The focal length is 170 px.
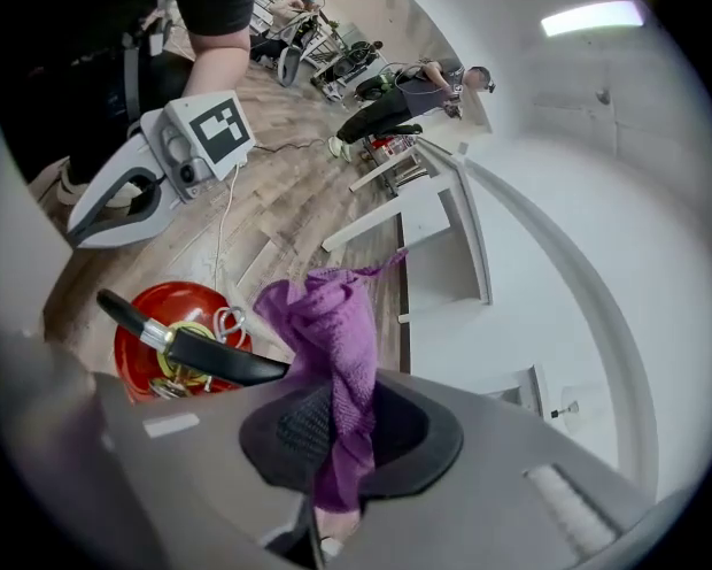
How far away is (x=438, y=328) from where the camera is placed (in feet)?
3.964

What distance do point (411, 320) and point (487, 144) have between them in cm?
322.9

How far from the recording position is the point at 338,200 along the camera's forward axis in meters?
1.223

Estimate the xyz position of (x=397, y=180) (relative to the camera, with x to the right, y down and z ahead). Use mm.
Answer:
(691, -1721, 2587)

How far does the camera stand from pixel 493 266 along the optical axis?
1.184 meters

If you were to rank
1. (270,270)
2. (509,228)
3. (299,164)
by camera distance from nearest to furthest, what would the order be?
(270,270) < (299,164) < (509,228)

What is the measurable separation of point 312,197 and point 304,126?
34.58 inches

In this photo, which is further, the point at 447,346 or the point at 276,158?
the point at 447,346

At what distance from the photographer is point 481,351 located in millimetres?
914

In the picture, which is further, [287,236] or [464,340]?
[464,340]

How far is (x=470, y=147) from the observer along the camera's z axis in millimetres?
2214

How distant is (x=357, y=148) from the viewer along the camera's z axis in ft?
7.081

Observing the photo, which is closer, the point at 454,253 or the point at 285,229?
the point at 285,229

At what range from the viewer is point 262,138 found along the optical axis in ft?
2.460

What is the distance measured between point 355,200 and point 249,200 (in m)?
1.052

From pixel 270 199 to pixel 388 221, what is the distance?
5.440ft

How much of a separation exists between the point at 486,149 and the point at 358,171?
2236 mm

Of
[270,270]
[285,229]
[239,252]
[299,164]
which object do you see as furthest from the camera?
[299,164]

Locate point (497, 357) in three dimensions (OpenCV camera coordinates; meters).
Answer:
(0.846, 0.440, 0.826)

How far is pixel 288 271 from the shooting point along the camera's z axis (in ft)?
2.282

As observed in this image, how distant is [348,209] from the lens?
131.0cm

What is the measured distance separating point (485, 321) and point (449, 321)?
25.4cm

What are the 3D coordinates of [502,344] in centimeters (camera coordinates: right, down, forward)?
(89.5, 36.6, 85.1)
